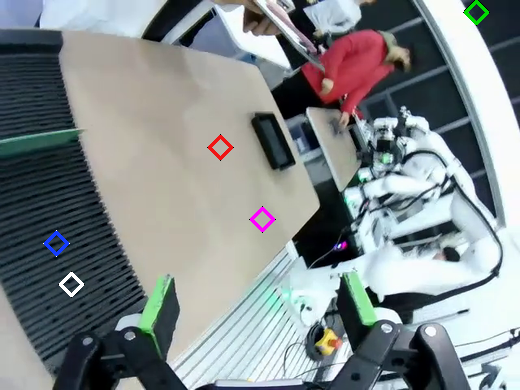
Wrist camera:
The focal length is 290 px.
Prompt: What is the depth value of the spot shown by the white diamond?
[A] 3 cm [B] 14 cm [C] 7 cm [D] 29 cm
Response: D

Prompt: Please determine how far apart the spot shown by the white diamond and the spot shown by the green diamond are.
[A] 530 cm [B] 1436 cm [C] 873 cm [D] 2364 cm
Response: A

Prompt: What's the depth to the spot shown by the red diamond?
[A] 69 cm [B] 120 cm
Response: A

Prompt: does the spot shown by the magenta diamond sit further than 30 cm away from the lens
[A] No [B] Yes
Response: B

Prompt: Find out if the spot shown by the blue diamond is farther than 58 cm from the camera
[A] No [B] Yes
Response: A

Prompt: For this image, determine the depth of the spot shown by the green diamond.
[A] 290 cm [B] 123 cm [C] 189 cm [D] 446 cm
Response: A

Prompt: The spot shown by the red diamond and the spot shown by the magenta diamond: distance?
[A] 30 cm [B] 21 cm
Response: B

